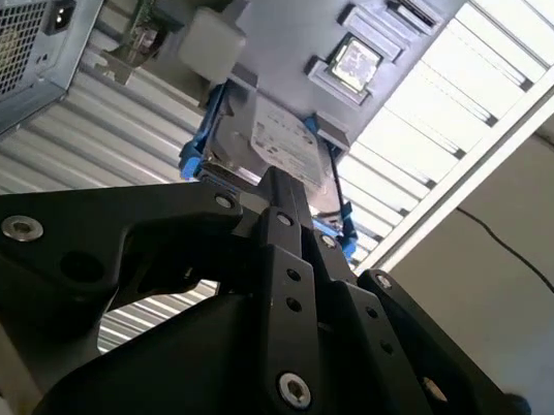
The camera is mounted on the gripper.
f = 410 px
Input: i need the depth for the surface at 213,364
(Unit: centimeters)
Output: I'd estimate 6.9 centimeters.
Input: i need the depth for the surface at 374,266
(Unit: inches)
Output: 18.4 inches.
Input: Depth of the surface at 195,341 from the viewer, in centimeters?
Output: It's roughly 7.2 centimeters from the lens.
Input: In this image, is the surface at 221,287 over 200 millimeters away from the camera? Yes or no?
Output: no
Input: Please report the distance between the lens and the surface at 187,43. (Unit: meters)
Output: Approximately 0.201 meters.
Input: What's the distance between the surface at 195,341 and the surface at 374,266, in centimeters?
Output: approx 41.8 centimeters
